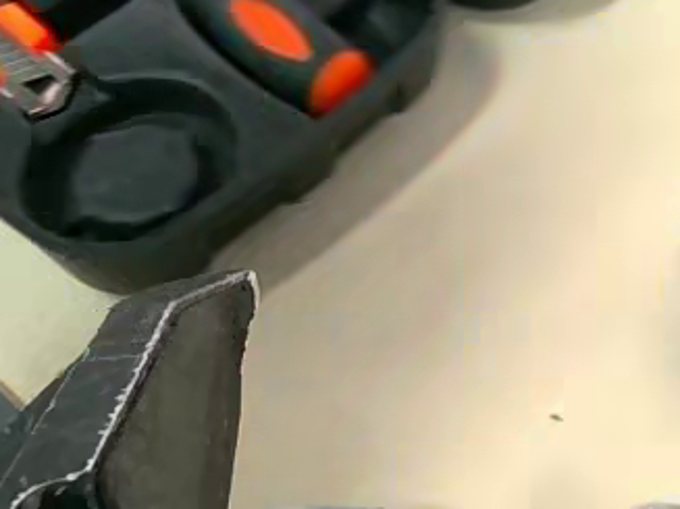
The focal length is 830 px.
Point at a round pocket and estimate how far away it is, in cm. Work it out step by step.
Position in the image: (129, 169)
Edges: (36, 219), (224, 112)
Span in the image = sqrt((224 - 36)**2 + (219 - 112)**2) = 216 px
True span ~ 5.9 cm
Depth = focal length * true span / span in the image = 830 * 5.9 / 216 = 22.7 cm
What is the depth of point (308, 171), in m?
0.238
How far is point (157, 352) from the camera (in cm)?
7.0
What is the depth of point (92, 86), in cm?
24.0
